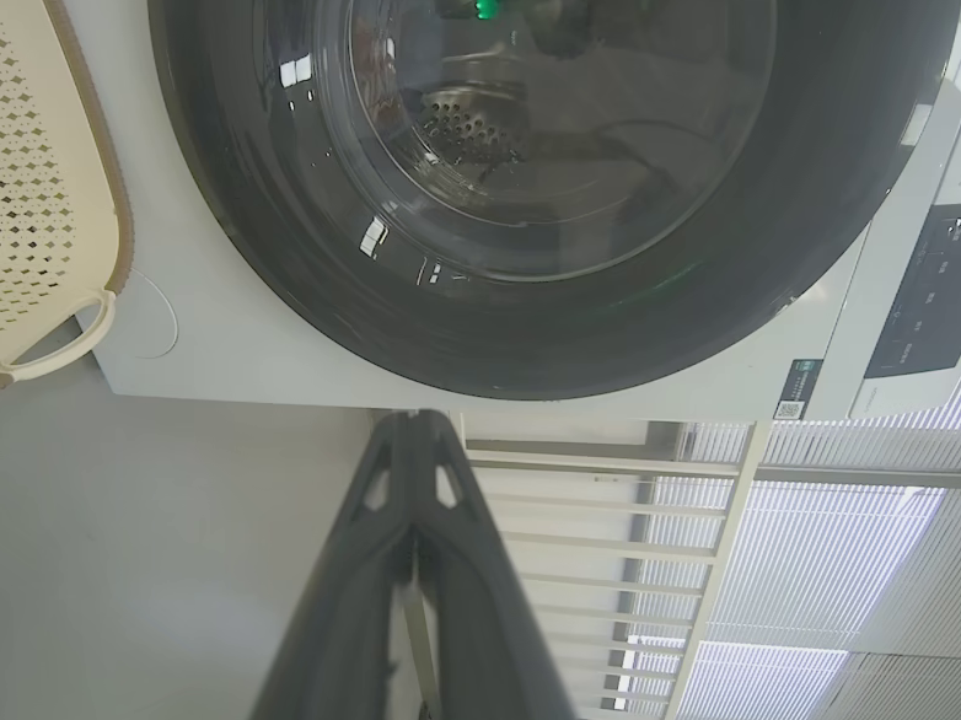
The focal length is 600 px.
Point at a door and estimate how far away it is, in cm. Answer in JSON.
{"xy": [283, 236], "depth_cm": 41.8}
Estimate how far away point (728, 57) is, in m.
0.361
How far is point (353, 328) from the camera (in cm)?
45.0
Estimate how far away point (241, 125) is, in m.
0.386
